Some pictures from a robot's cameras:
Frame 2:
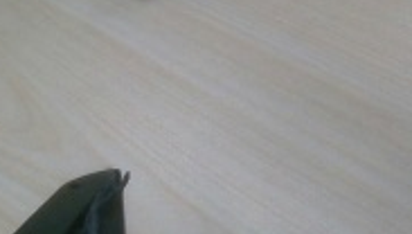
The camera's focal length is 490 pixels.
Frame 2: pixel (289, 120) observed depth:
16.3cm.
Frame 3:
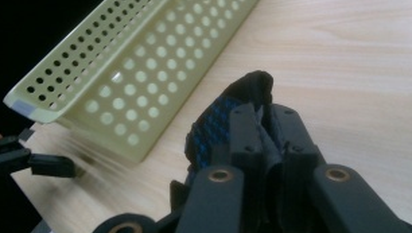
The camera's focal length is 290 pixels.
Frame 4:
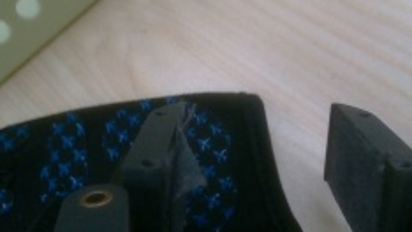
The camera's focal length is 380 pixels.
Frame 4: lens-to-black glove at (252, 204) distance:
13.1cm.
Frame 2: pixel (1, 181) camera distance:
16.7cm.
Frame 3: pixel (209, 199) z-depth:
6.2cm.
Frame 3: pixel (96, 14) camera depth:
41.8cm.
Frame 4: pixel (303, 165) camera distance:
13.8cm.
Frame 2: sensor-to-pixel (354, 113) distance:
16.0cm.
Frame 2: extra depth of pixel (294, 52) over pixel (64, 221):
10.3cm.
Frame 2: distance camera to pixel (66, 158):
16.9cm.
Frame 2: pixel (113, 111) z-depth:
17.7cm.
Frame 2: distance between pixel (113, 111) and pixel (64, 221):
10.3cm.
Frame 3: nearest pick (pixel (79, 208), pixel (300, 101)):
Pixel (300, 101).
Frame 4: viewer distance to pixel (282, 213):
12.9cm.
